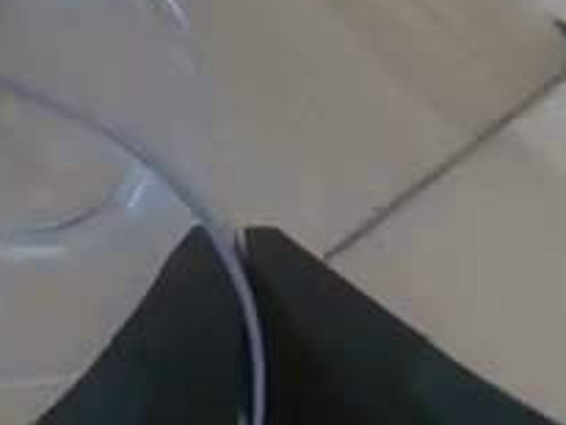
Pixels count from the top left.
Looking at pixel (564, 238) and pixel (465, 387), what sits nearer the lens is pixel (465, 387).
The estimated distance from pixel (398, 277) to pixel (561, 404) is 7 cm.
Measured in 3D, the distance from pixel (462, 230) to pixel (465, 387) is 19 cm.
